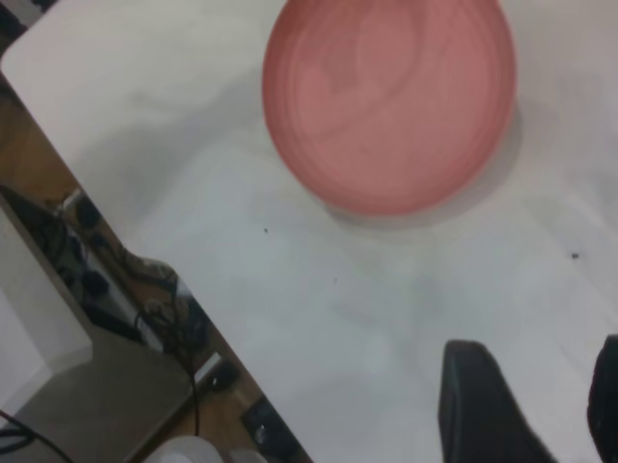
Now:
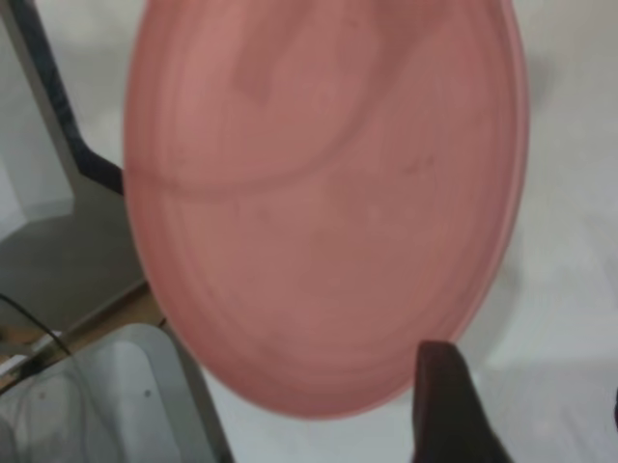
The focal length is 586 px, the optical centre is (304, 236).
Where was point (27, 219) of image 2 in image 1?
[53, 371]
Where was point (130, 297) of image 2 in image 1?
[150, 445]
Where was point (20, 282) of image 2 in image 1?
[49, 439]
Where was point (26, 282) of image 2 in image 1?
[55, 438]
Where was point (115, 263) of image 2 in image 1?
[133, 409]
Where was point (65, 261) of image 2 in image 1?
[88, 412]
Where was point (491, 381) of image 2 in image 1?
[497, 336]
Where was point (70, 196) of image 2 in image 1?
[88, 343]
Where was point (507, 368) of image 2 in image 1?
[506, 324]
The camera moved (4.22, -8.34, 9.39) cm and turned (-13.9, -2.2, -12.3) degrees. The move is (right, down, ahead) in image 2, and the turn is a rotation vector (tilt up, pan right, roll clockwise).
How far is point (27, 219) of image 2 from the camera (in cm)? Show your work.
In image 1: (53, 371)
Lens distortion: small
With the camera's turn undone = (53, 371) rotated by (13.9, 2.2, 12.3) degrees = (75, 175)
Disparity in x = 75 - 27 = 48 px
Pixels from centre = 75 - 304 = -229 px
Depth = (focal length × move right - pixels from centre × move ahead) / disparity = (586 × 4.22 - (-229) × 9.39) / 48 = (2472.92 - (-2150.31)) / 48 = 4623.23 / 48 = 96.3 cm
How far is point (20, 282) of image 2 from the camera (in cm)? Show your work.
In image 1: (49, 439)
Lens distortion: small
With the camera's turn undone = (49, 439) rotated by (13.9, 2.2, 12.3) degrees = (65, 236)
Disparity in y = 236 - 282 = -46 px
Pixels from centre = 236 - 236 = 0 px
Depth = (focal length × move down - pixels from centre × move ahead) / disparity = (586 × (-8.34) - 0 × 9.39) / (-46) = (-4887.24 - 0) / (-46) = -4887.24 / (-46) = 106.2 cm
